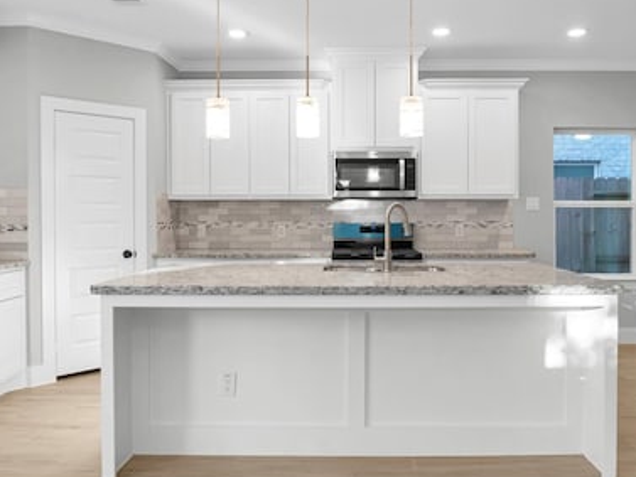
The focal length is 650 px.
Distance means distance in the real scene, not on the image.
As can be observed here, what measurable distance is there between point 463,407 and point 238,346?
1077 mm

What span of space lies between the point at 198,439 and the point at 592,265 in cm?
423

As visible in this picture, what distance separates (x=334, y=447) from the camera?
118 inches

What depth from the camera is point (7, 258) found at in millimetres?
4473

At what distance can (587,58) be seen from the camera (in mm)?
5531

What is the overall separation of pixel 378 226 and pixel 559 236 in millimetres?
1693

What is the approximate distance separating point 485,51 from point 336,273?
3.12 meters

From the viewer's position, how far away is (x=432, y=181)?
534 centimetres

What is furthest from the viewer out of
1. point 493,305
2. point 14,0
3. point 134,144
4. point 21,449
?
point 134,144

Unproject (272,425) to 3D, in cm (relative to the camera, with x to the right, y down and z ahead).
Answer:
(-21, 87, 301)

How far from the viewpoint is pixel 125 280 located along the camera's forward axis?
2.84m

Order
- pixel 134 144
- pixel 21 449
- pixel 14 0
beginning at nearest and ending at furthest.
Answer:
pixel 21 449 → pixel 14 0 → pixel 134 144

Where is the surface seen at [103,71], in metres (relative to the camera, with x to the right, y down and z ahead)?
(-1.59, -1.24, 4.85)

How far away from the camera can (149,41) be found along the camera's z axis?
5.03m

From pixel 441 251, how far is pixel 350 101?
146 cm

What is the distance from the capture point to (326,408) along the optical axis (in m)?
2.99

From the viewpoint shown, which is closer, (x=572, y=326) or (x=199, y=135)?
(x=572, y=326)

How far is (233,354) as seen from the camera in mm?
2990

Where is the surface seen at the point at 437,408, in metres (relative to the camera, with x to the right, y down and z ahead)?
(0.56, 0.79, 2.98)

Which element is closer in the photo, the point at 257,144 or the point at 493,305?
the point at 493,305

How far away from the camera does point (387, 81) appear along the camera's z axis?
207 inches

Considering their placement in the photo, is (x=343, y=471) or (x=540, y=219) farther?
(x=540, y=219)

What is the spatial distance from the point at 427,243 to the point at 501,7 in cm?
214
